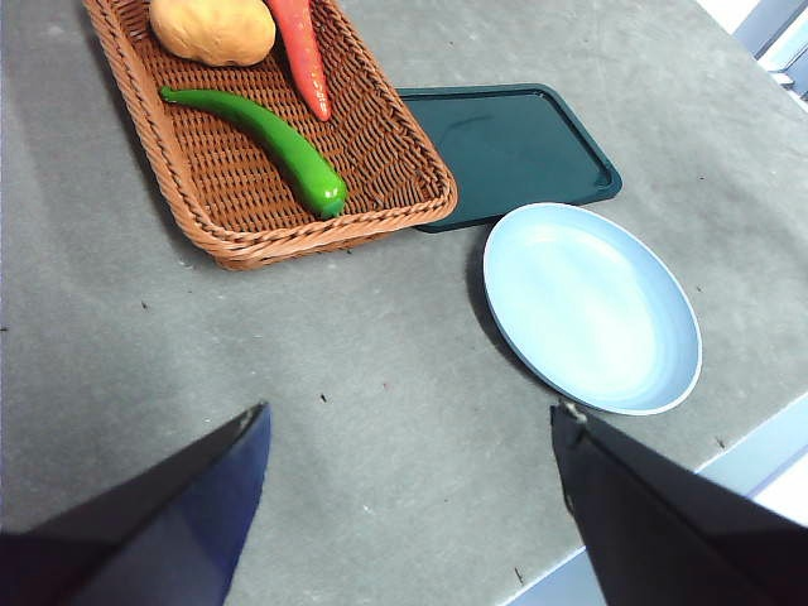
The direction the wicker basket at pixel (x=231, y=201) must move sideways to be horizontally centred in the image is right.
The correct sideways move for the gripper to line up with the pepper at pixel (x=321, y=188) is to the left.
